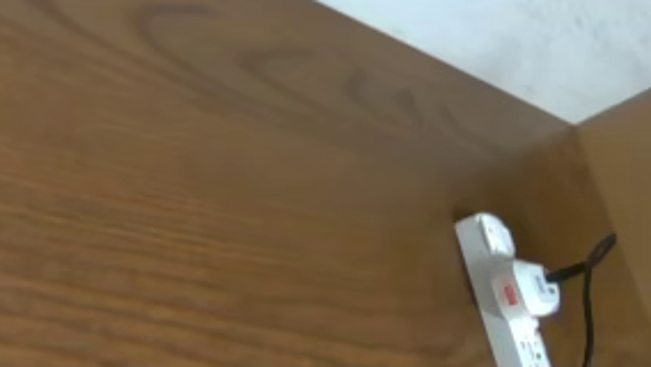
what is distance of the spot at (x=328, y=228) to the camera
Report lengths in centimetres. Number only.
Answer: 58.1
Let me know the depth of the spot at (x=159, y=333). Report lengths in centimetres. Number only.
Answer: 41.5
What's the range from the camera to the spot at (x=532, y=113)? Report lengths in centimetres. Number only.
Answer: 104.7
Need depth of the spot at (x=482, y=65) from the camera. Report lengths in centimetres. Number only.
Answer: 91.9
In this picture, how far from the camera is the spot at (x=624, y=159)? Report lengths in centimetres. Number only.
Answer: 110.2
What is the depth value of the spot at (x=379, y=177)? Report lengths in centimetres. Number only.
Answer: 67.0
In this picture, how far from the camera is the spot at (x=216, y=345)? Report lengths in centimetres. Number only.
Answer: 44.5
